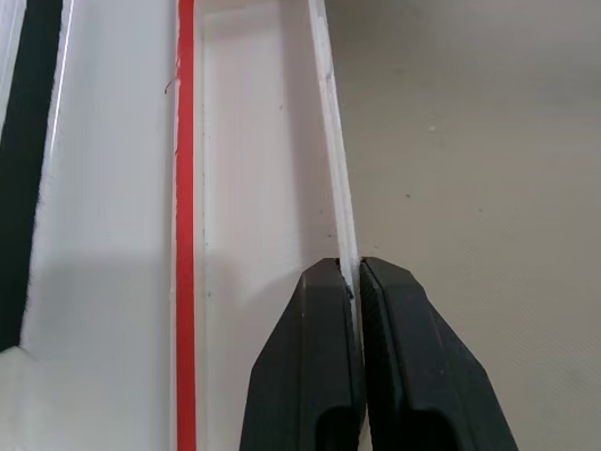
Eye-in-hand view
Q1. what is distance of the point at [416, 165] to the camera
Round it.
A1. Looks like 5 inches.

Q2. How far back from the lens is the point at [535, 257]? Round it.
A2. It's roughly 4 inches from the lens.

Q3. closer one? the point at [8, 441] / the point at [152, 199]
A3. That would be the point at [8, 441].

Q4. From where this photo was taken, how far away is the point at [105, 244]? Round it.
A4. Looks like 5 inches.

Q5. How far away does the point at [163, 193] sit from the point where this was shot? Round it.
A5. Around 5 inches.

